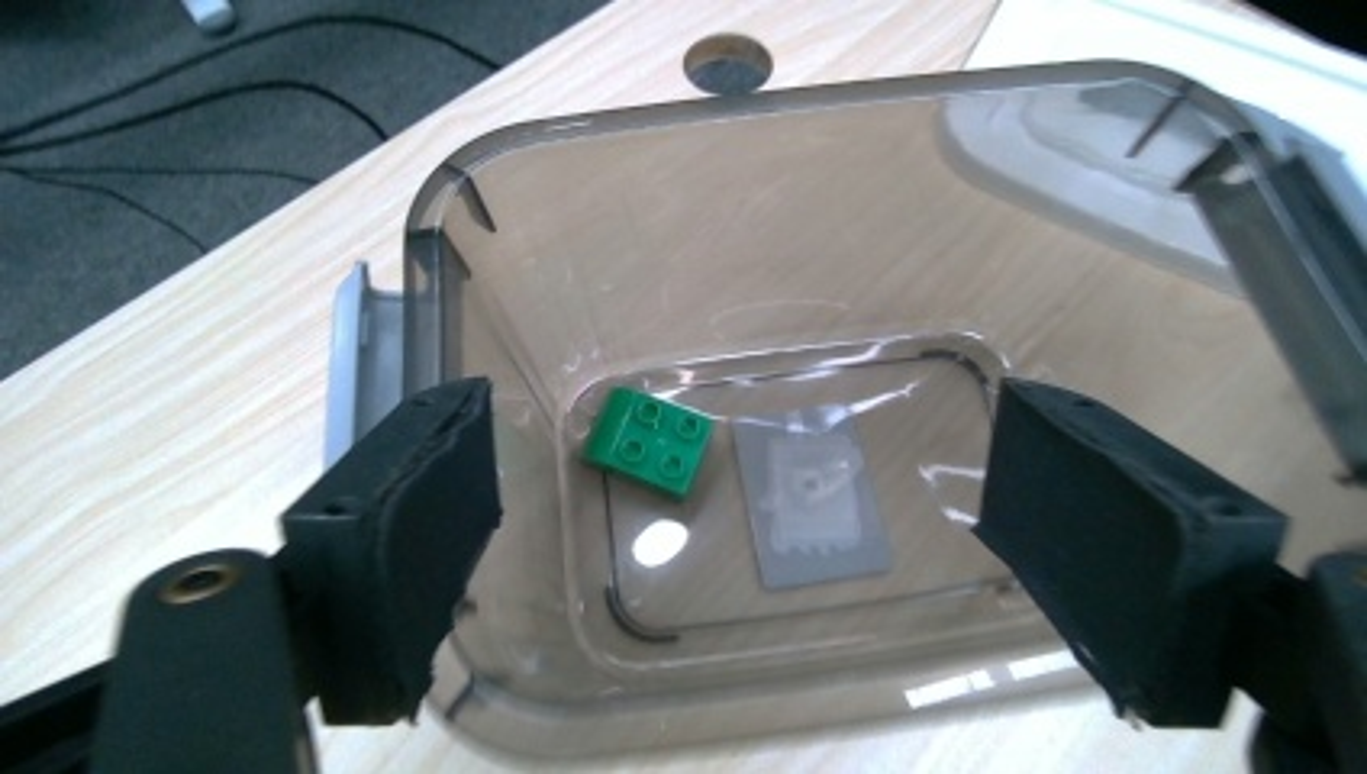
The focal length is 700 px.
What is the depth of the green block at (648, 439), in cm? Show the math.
Physical size ≈ 4.4 cm
Edges: (598, 420), (700, 460)
Size in pixels = √((700 − 598)² + (460 − 420)²) = 110 px
Distance from the camera = focal length × physical size ÷ size in pixels = 700 × 4.4 ÷ 110 = 28.0 cm
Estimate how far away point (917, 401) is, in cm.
30.1
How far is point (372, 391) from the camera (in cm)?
17.5
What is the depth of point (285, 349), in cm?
31.7
